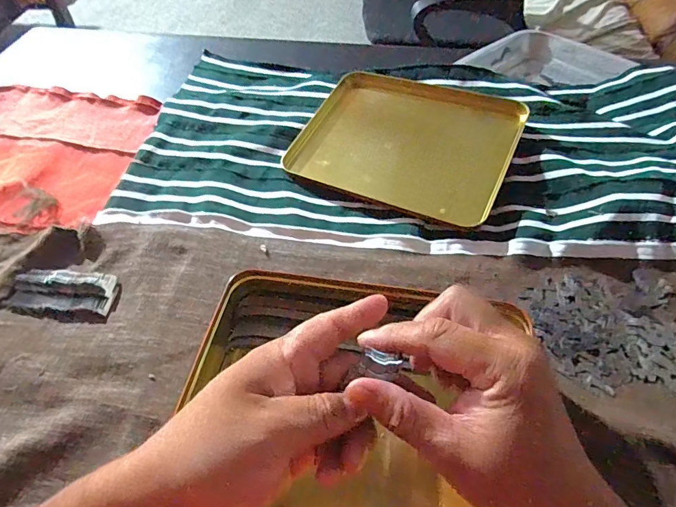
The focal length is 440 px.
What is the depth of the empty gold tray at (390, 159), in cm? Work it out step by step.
Edge pixels: (317, 109), (507, 172)
Physical span: about 24.5 cm
Span in the image = sqrt((507 - 317)^2 + (172 - 109)^2) = 200 px
Depth = focal length * physical span / span in the image = 440 * 24.5 / 200 = 53.9 cm
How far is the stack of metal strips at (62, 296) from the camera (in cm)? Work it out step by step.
Edge pixels: (11, 289), (119, 300)
Physical span: about 10.2 cm
Span in the image = sqrt((119 - 11)^2 + (300 - 289)^2) = 109 px
Depth = focal length * physical span / span in the image = 440 * 10.2 / 109 = 41.2 cm
